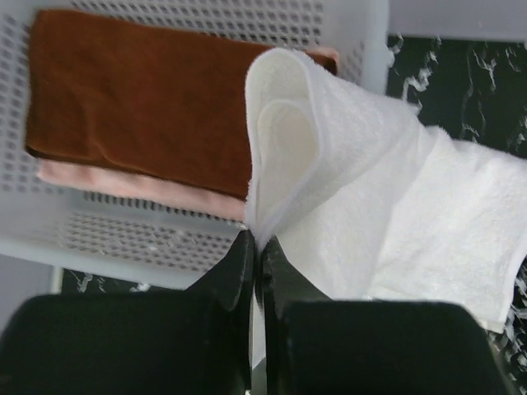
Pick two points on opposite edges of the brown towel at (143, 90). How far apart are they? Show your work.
True span ≈ 14.5 cm
Opposite edges: (128, 171), (155, 27)
Span in the image = sqrt((155 - 128)^2 + (171 - 27)^2) = 147 px
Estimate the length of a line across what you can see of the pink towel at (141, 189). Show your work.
True span ≈ 2.5 cm
Opposite edges: (139, 199), (144, 176)
Span in the image = sqrt((144 - 139)^2 + (199 - 176)^2) = 24 px
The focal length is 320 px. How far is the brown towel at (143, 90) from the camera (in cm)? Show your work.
Distance = focal length * true span / span in the image = 320 * 14.5 / 147 = 31.6 cm
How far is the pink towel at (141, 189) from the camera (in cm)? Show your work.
Distance = focal length * true span / span in the image = 320 * 2.5 / 24 = 33.3 cm
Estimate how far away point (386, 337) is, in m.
0.03
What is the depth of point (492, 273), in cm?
29.7
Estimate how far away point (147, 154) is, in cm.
32.3
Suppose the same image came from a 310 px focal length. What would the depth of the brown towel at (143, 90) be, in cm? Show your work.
Distance = focal length * true span / span in the image = 310 * 14.5 / 147 = 30.6 cm
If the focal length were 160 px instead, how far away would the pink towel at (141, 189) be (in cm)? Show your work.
Distance = focal length * true span / span in the image = 160 * 2.5 / 24 = 16.7 cm
